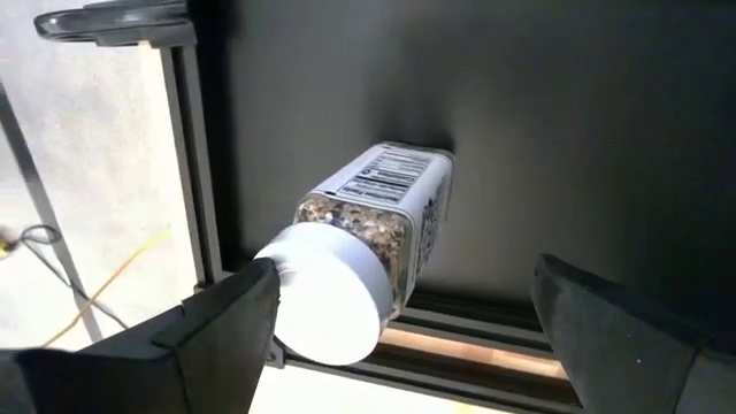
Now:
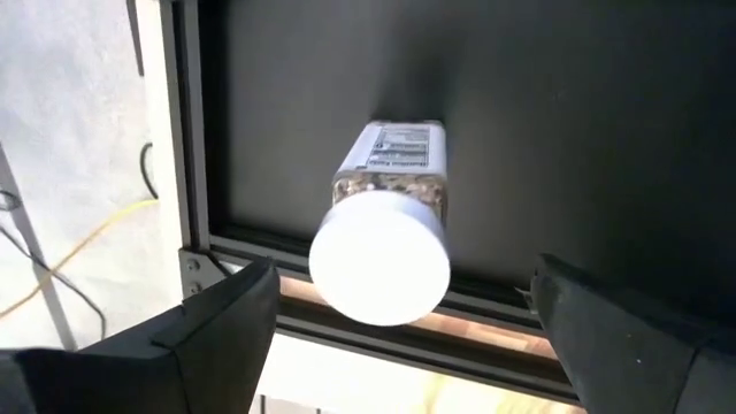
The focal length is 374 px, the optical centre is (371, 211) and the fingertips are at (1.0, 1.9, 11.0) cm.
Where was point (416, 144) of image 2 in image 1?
[406, 175]
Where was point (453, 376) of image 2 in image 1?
[480, 406]
